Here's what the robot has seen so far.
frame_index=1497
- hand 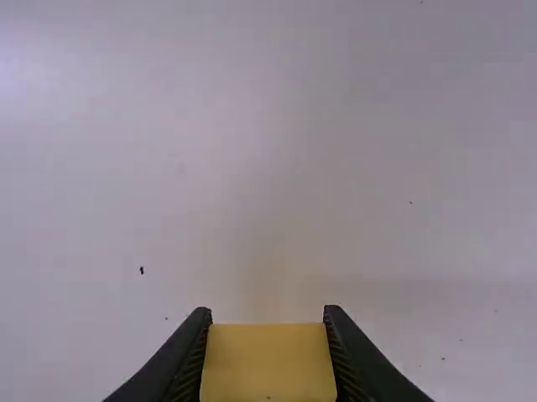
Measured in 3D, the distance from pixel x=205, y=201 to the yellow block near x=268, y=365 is 6.1cm.
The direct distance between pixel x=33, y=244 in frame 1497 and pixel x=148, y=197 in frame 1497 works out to 5.7cm.
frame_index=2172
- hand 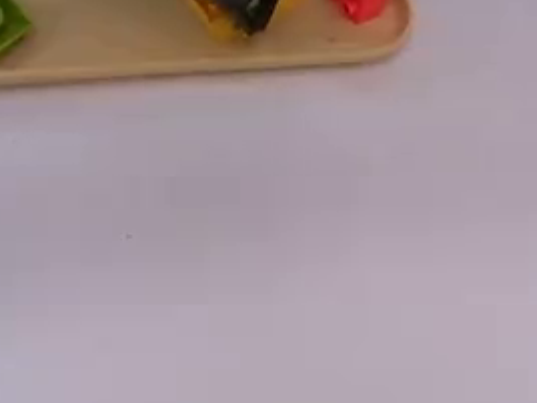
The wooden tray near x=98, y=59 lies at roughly 42.2cm from the camera.
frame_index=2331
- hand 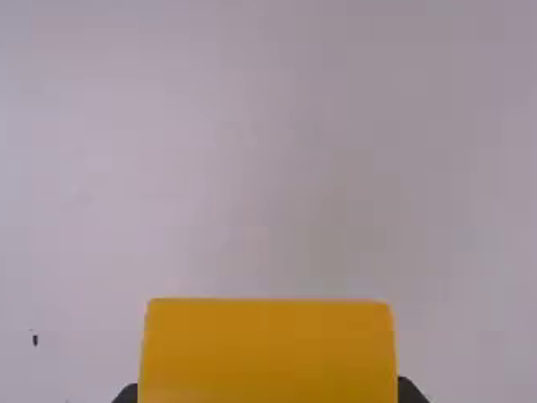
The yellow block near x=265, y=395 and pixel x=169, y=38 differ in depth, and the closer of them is the yellow block near x=265, y=395.
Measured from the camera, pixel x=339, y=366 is 8.3cm away.
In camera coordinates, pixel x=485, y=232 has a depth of 18.7cm.
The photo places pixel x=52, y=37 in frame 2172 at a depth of 42.6cm.
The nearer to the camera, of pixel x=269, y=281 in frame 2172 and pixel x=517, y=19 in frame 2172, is pixel x=269, y=281 in frame 2172.
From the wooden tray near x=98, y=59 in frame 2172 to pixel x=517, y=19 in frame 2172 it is 24.9cm.
